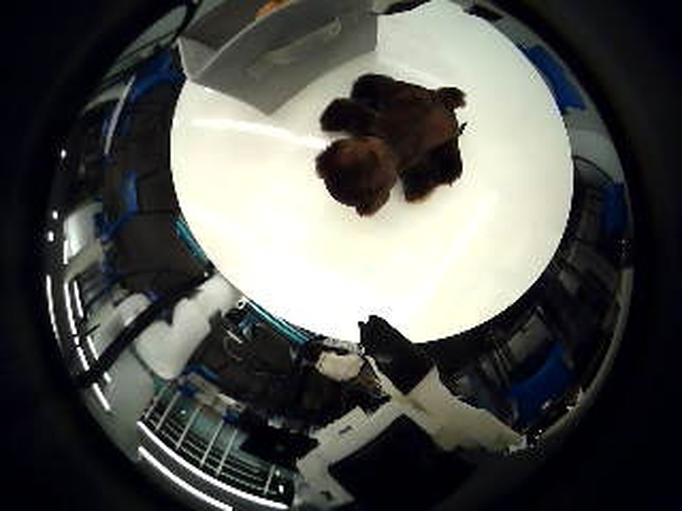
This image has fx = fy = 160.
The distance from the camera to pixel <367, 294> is 30.3 cm.
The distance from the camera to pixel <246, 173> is 25.1 cm.
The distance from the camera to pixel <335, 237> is 27.1 cm.
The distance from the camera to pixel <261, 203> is 26.9 cm.
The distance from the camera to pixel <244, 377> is 194.0 cm.
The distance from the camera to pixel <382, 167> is 14.7 cm.
